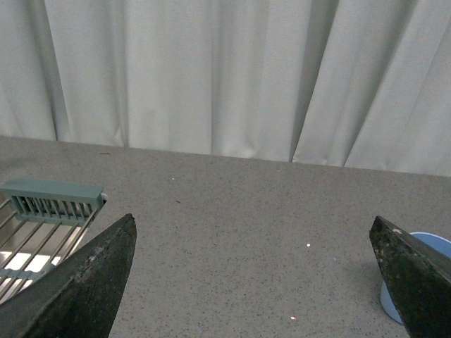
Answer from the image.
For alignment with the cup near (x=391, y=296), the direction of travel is right.
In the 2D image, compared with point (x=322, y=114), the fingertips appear lower.
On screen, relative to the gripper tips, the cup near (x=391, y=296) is lower.
